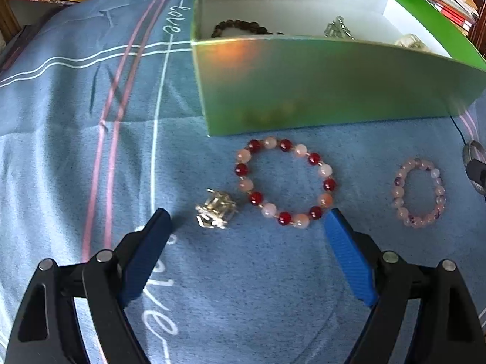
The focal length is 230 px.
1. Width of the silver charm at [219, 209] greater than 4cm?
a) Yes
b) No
b)
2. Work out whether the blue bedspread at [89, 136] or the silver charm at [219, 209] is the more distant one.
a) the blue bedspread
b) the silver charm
a)
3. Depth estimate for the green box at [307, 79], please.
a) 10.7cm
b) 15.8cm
a)
